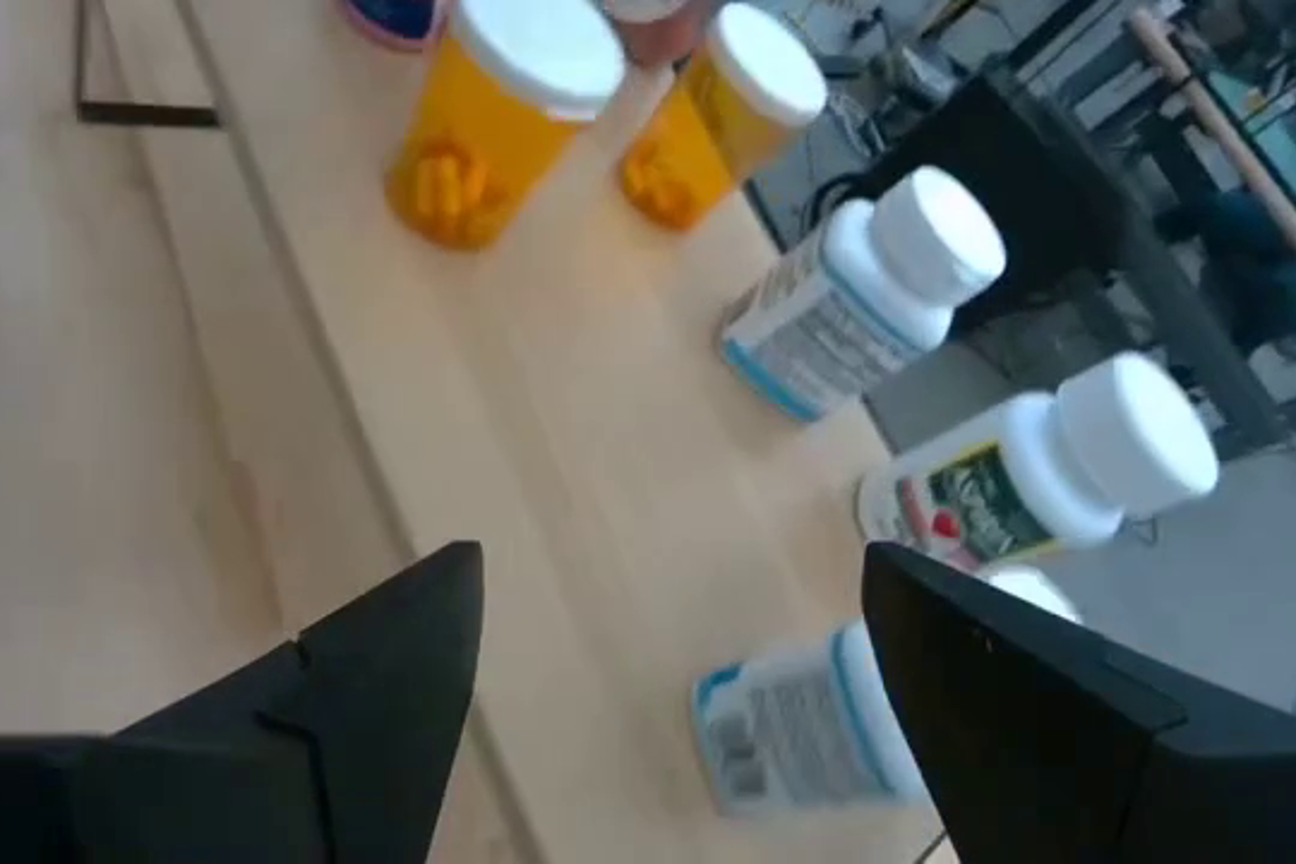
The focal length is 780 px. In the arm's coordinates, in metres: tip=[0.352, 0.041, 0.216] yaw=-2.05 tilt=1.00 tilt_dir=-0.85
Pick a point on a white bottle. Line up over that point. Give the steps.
White bottle: pixel (810, 718)
Where the gripper would land: (474, 688)
Error right in the image ≈ 0.065 m
Error up in the image ≈ -0.006 m
Image right, in the arm's axes = (cos(yaw), sin(yaw)) = (cos(-2.05), sin(-2.05)) = (-0.461, -0.887)
Image up, in the arm's axes = (-sin(yaw), cos(yaw)) = (0.887, -0.461)
Move = error right × image right + error up × image up = 0.065 × (-0.461, -0.887) + (-0.006) × (0.887, -0.461) = (-0.035, -0.055) m
New position = tip + move = (0.352, 0.041) + (-0.035, -0.055) = (0.317, -0.014) m
Length of the move = √((-0.035)² + (-0.055)²) = 0.065 m
Lined up to begin with (within 0.02 m)? 0.065 ≥ 0.02, so no
